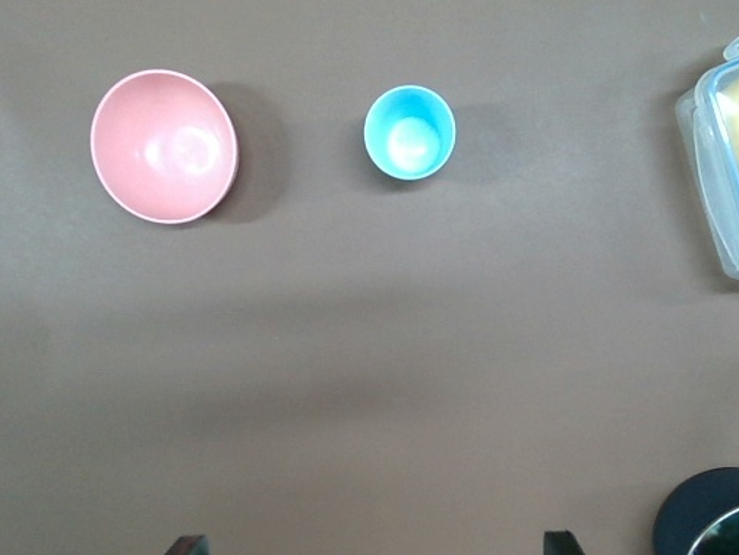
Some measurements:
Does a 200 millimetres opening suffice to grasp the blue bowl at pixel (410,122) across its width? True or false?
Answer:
True
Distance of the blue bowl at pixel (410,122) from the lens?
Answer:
543 millimetres
